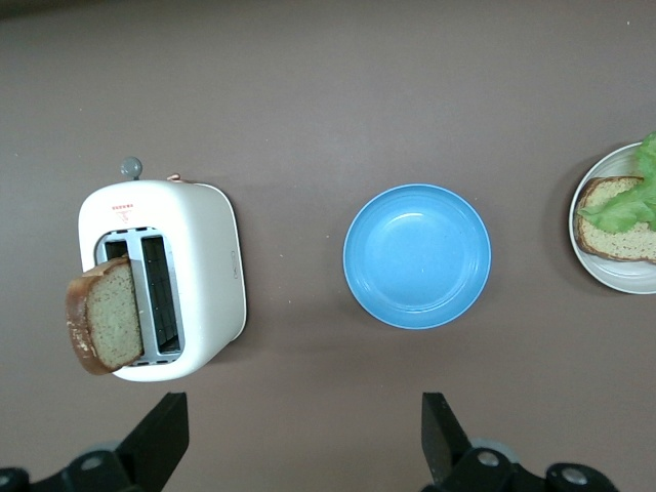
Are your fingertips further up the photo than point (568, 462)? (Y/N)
Y
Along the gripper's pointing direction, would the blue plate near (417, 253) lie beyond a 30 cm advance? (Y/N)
Y
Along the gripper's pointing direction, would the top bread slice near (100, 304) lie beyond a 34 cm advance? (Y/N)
N
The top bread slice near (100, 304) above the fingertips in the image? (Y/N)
Y
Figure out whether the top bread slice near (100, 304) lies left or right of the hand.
left
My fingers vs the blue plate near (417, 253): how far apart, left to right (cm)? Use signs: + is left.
-12.9
